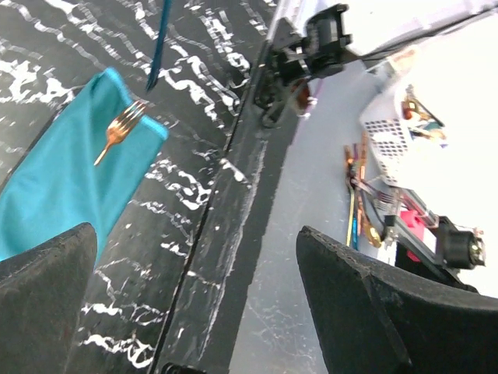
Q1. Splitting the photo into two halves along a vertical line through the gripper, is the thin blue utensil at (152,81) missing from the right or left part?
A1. right

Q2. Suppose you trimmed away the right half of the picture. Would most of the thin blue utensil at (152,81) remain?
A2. yes

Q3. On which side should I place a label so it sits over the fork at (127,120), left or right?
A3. left

